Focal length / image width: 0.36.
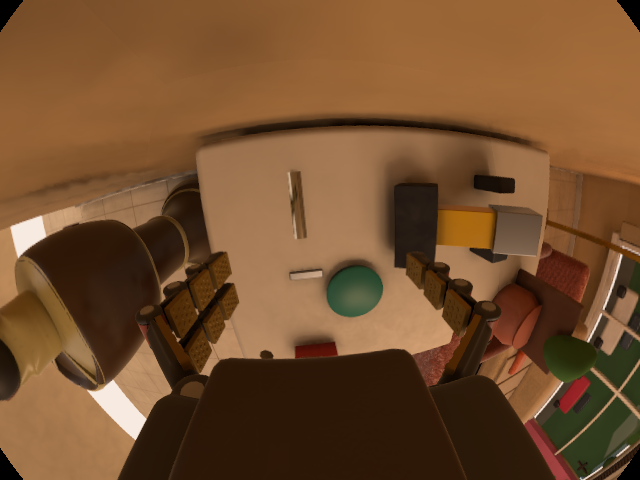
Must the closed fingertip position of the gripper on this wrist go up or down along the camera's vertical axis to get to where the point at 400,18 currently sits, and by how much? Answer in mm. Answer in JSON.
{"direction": "up", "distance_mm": 171}

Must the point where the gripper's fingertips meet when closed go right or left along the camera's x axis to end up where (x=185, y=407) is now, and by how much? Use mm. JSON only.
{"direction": "left", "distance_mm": 31}

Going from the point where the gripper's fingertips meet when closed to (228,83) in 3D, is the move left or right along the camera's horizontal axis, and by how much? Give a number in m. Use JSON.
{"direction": "left", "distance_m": 0.095}

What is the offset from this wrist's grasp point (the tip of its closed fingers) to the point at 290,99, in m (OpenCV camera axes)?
(-0.041, -0.219, 0.110)

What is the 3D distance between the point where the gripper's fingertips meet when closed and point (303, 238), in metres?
0.28

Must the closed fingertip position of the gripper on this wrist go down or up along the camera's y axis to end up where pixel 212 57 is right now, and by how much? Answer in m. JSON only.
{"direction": "up", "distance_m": 0.169}

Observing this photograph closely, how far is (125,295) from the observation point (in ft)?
1.24

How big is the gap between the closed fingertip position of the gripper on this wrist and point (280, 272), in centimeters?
31.5

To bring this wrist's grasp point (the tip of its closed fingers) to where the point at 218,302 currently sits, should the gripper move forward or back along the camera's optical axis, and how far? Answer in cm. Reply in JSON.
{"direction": "back", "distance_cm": 2.3}

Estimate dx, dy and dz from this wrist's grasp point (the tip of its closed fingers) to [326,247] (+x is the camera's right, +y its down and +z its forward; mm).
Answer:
(14, -8, 295)

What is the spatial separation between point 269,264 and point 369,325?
0.29 meters

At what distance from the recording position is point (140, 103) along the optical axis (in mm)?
163

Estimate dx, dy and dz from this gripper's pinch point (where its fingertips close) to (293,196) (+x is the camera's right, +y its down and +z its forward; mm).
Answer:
(-49, -105, 257)

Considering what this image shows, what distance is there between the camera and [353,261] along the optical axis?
478mm

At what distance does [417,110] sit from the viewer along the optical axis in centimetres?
34.8

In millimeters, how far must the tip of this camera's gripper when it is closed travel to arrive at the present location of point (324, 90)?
232

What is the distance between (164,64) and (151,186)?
1513 mm

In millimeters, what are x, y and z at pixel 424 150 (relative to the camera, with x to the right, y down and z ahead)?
(219, -187, 423)

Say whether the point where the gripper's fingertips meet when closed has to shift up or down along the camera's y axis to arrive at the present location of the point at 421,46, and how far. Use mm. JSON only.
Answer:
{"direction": "up", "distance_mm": 184}

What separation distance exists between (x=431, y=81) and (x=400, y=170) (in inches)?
9.16
